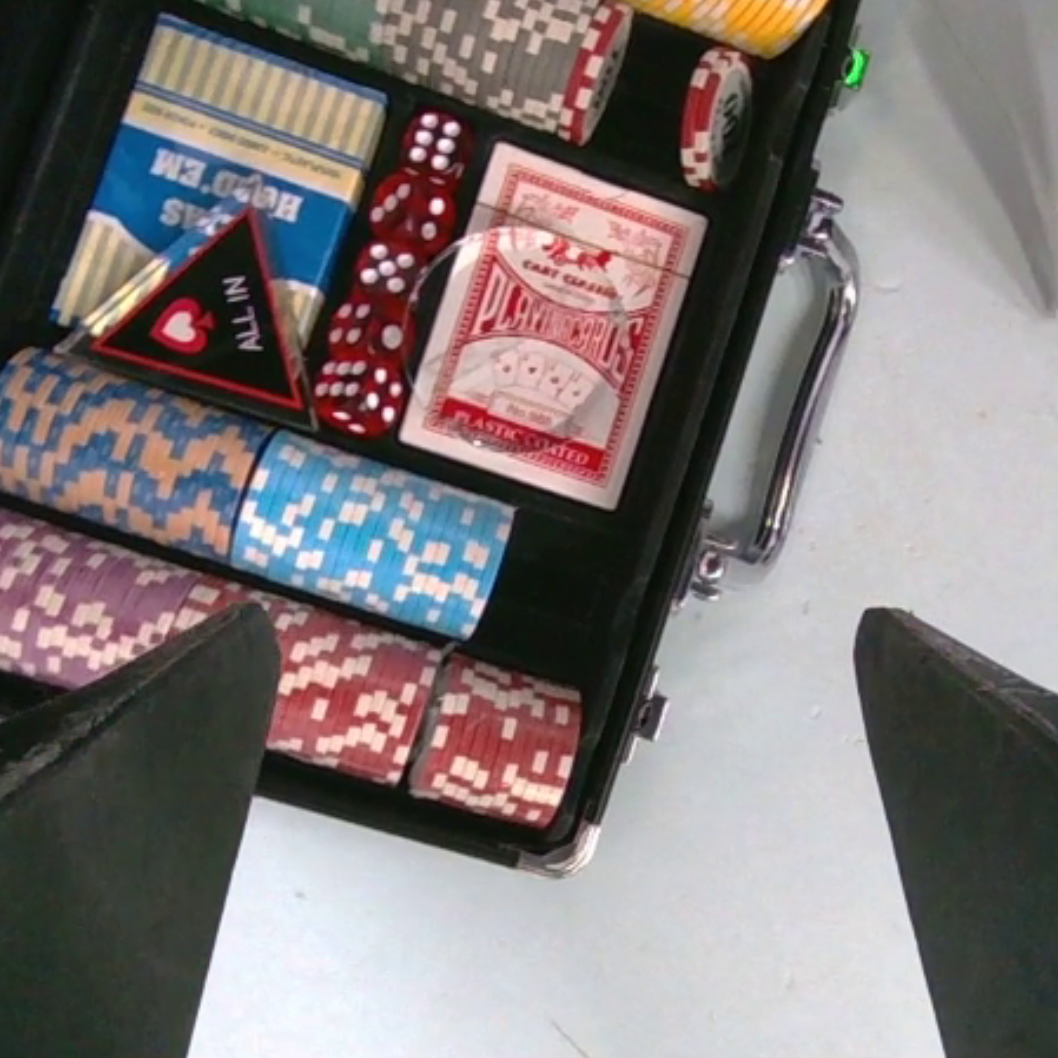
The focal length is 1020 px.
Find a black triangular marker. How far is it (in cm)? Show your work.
Location: (201, 331)
Opposite edges: (197, 386), (247, 214)
Size in pixels = sqrt((247 - 197)**2 + (386 - 214)**2) = 179 px
Real size ~ 4.9 cm
Distance = focal length * real size / size in pixels = 1020 * 4.9 / 179 = 27.9 cm
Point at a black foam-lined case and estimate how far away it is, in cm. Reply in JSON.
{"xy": [27, 111], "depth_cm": 25.9}
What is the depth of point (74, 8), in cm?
26.2
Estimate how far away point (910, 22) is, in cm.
33.1
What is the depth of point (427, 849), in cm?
31.0
